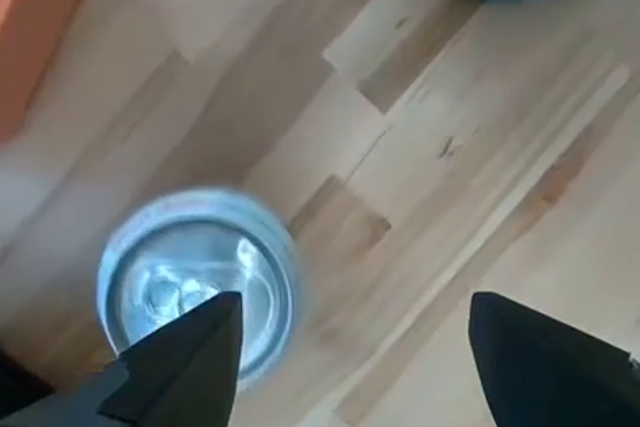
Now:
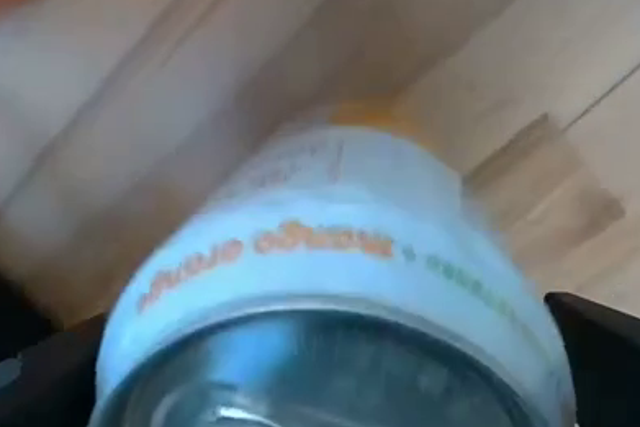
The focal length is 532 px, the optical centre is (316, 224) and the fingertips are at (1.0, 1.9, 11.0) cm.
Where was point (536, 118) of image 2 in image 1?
[327, 178]
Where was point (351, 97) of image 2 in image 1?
[216, 179]
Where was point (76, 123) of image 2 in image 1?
[35, 221]
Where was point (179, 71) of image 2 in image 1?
[106, 174]
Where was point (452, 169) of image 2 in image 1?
[284, 215]
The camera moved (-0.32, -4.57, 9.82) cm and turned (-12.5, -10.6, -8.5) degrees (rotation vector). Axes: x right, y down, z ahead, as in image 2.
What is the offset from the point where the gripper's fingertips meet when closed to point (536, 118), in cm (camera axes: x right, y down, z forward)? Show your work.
Match in image 1: (327, 178)
Lens distortion: small
With the camera's turn undone = (327, 178) rotated by (12.5, 10.6, 8.5) degrees = (446, 64)
Disparity in x = 446 − 536 = -90 px
Pixels from centre = 446 − 316 = 130 px
Depth = (focal length × move right − pixels from centre × move ahead) / disparity = (532 × (-0.32) − 130 × 9.82) / (-90) = (-170.24 − 1276.6) / (-90) = -1446.84 / (-90) = 16.1 cm
Right of the camera = (x − centre x) × depth / focal length = (536 − 316) × 16.1 / 532 = 6.7 cm
Down from the camera = (y − centre y) × depth / focal length = (118 − 224) × 16.1 / 532 = -3.2 cm
From the fingertips = (right, down, depth) − fingertips = (6.7, -3.2, 16.1) − (1.0, 1.9, 11.0) = (5.7, -5.1, 5.1) cm
If I closed now, would that point be between the fingertips? no
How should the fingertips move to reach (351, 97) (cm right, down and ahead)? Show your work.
Match in image 1: (216, 179)
Lens distortion: small
With the camera's turn undone = (216, 179) rotated by (12.5, 10.6, 8.5) degrees = (330, 52)
Disparity in y = 52 − 97 = -45 px
Pixels from centre = 52 − 224 = -172 px
Depth = (focal length × move down − pixels from centre × move ahead) / disparity = (532 × (-4.57) − (-172) × 9.82) / (-45) = (-2431.24 − (-1689.04)) / (-45) = -742.2 / (-45) = 16.5 cm
Right of the camera = (x − centre x) × depth / focal length = (351 − 316) × 16.5 / 532 = 1.1 cm
Down from the camera = (y − centre y) × depth / focal length = (97 − 224) × 16.5 / 532 = -3.9 cm
From the fingertips = (right, down, depth) − fingertips = (1.1, -3.9, 16.5) − (1.0, 1.9, 11.0) = (0.1, -5.8, 5.5) cm
If I closed now, would that point be between the fingertips? no
